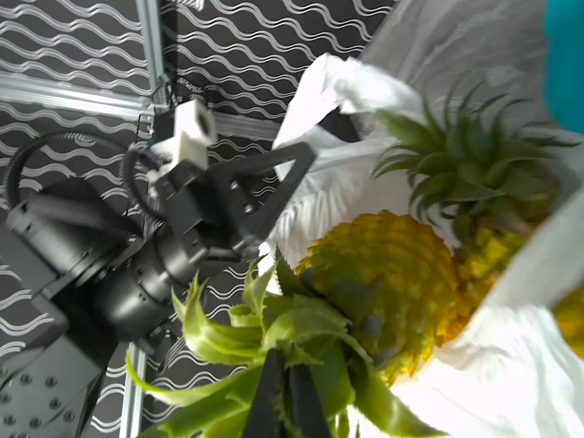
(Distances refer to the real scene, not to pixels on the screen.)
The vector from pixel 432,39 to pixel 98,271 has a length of 473 millimeters.
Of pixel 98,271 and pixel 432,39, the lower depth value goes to pixel 98,271.
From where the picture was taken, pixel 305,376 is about 80 millimeters away.
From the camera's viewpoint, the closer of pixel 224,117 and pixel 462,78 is pixel 462,78.
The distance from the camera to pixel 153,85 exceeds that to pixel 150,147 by 327 millimeters.
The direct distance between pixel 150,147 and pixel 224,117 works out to 513 millimeters.
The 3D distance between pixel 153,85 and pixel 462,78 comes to 576 millimeters.
